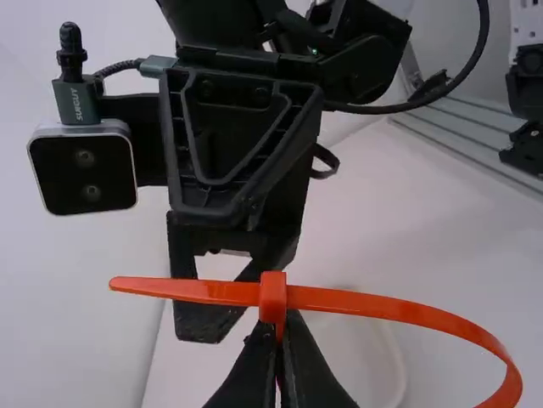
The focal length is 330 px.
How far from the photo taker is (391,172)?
66.9cm

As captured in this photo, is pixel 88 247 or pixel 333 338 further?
pixel 88 247

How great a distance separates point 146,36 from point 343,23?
0.70 meters

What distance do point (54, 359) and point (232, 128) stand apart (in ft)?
1.67

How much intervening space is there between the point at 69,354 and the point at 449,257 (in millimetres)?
562

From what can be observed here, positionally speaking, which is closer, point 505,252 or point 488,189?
point 505,252

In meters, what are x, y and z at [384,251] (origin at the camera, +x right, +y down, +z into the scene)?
(0.164, 0.068, 0.514)

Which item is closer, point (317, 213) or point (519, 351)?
point (519, 351)

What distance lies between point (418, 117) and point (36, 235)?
0.78 meters

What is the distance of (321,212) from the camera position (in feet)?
2.27

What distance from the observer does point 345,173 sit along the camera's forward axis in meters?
0.76

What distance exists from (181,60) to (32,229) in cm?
55.8

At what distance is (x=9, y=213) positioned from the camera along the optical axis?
1.730ft

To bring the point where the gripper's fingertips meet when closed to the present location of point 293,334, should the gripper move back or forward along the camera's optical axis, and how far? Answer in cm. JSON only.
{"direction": "back", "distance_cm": 1.9}

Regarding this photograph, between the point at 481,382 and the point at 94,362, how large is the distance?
531mm

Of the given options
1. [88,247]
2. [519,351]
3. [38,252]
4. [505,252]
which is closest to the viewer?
[519,351]

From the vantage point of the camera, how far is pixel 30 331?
0.46m

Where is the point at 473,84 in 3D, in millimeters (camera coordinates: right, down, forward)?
(442, -279, 747)

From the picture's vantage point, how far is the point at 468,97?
66.6 centimetres

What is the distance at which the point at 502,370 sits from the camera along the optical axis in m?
0.31

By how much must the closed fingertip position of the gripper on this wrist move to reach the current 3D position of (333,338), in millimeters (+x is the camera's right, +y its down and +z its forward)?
(71, 139, 342)

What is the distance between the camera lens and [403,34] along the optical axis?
22.0 cm

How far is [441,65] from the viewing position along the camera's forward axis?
79.2cm

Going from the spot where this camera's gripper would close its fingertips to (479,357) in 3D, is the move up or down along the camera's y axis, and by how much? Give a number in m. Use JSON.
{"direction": "down", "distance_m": 0.117}

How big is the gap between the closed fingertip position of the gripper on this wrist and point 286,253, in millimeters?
62

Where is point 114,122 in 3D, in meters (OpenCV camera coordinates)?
(-0.078, -0.040, 0.157)

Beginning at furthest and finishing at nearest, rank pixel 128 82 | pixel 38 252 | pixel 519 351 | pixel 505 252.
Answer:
pixel 128 82, pixel 38 252, pixel 505 252, pixel 519 351
